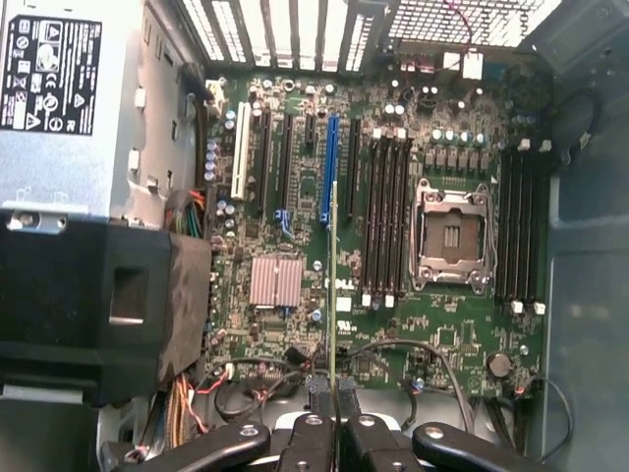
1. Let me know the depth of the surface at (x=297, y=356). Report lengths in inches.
around 13.4 inches
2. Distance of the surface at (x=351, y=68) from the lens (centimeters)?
around 35.2 centimeters
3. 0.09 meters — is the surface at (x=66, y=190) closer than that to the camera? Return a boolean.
false
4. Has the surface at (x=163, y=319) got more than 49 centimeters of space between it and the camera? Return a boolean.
false
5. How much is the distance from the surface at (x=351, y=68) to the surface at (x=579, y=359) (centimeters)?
around 31.6 centimeters
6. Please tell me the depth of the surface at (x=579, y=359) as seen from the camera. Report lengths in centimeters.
around 31.4 centimeters
